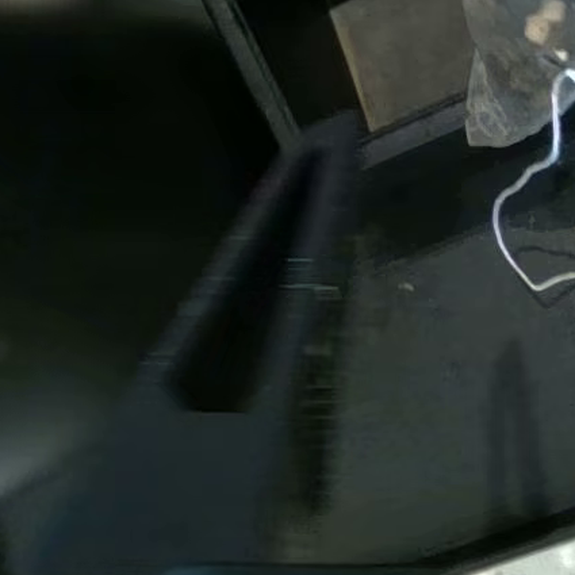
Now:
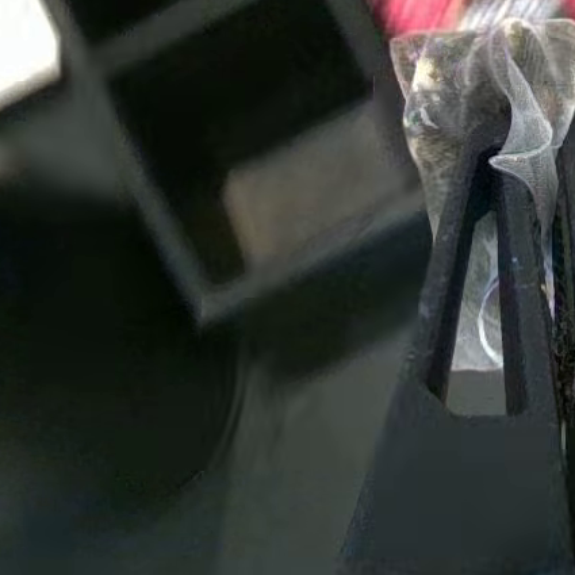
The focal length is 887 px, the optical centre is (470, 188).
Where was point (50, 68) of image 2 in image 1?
out of view
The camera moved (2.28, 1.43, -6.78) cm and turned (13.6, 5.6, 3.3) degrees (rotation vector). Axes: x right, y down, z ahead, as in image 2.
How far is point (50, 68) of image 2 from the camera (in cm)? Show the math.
Same point in image 1: out of view, so can't triangulate
Depth ≈ 35.4 cm
